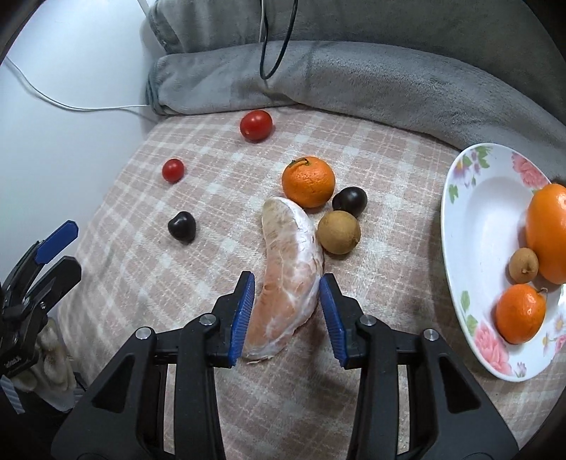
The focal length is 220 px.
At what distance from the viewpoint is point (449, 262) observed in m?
0.09

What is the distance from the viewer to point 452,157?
5.91 inches

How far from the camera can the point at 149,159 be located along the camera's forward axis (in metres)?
0.25

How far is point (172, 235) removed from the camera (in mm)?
164

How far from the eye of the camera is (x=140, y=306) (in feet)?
0.49

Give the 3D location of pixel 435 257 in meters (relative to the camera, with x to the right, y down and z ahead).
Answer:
(0.103, 0.023, 0.122)

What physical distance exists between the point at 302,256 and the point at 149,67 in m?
0.40

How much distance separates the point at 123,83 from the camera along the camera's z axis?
0.738 ft

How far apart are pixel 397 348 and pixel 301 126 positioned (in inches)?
7.93

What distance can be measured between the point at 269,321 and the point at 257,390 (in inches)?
2.14

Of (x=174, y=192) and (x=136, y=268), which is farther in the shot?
(x=174, y=192)

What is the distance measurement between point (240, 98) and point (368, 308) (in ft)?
0.83

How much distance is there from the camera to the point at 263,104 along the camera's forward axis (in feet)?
0.75

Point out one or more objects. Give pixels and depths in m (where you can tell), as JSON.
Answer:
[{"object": "dark fruit", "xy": [349, 201], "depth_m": 0.135}, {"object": "brown longan", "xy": [339, 232], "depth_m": 0.121}, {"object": "floral plate", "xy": [474, 219]}, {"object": "peeled pomelo segment", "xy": [290, 280], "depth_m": 0.113}, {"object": "small mandarin", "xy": [520, 313]}, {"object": "plaid-covered bed", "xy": [318, 407], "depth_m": 0.095}]

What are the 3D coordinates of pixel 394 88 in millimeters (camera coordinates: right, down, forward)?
(96, -118, 147)

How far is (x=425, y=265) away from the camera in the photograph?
0.12 meters

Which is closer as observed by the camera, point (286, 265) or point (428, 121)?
point (286, 265)

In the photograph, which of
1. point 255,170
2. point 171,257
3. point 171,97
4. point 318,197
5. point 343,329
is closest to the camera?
point 343,329
